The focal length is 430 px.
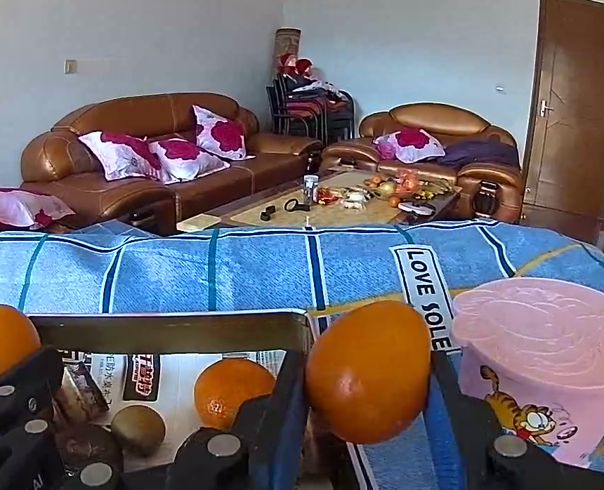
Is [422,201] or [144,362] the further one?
[422,201]

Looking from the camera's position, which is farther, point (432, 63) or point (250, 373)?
point (432, 63)

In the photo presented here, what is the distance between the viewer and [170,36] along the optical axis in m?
2.957

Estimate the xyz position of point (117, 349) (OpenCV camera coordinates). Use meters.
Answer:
(-0.122, 0.067, 0.260)

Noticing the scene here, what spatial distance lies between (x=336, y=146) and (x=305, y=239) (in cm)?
317.0

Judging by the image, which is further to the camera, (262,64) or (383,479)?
(262,64)

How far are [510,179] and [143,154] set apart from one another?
2404mm

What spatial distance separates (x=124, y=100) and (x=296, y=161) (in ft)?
4.351

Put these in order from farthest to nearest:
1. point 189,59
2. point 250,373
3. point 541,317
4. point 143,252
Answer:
1. point 189,59
2. point 143,252
3. point 250,373
4. point 541,317

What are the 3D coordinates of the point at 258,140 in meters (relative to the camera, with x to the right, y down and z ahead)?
(-0.355, -0.831, 3.368)

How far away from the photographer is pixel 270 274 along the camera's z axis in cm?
31.5

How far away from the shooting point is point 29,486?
73 mm

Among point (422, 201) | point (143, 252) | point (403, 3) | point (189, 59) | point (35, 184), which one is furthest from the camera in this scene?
point (403, 3)

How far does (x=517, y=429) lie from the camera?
157mm

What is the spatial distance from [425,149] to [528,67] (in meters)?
1.457

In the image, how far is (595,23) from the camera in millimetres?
2912

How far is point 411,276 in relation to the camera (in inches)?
12.27

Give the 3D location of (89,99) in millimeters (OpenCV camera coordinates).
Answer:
(-1422, -942, 2485)

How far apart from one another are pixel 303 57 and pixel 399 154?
5.866ft

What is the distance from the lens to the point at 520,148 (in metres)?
3.593

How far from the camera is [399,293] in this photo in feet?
0.994

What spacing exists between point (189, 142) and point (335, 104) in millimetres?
1704

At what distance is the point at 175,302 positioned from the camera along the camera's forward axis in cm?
29.7
